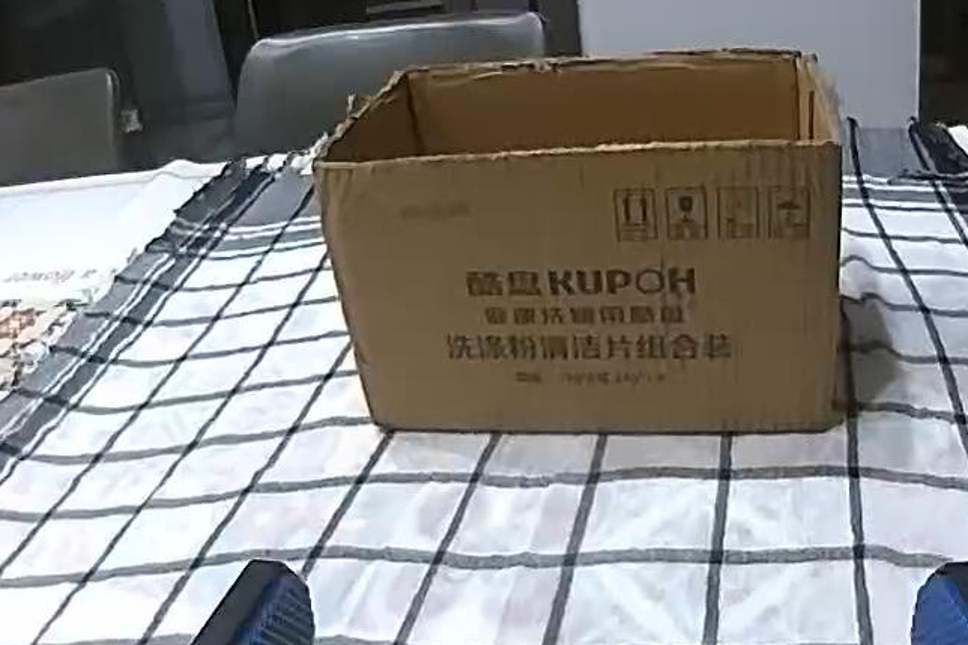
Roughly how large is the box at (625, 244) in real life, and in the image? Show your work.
Real span ≈ 23.1 cm
Edges: (331, 254), (838, 237)
Apparent span = sqrt((838 - 331)^2 + (254 - 237)^2) = 507 px
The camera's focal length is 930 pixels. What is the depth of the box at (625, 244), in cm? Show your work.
Distance from the camera = focal length * real span / apparent span = 930 * 23.1 / 507 = 42.4 cm
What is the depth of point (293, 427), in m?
0.49
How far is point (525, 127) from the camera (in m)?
0.53
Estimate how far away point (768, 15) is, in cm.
153.2
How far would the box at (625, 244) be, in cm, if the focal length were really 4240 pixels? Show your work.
Distance from the camera = focal length * real span / apparent span = 4240 * 23.1 / 507 = 193.2 cm
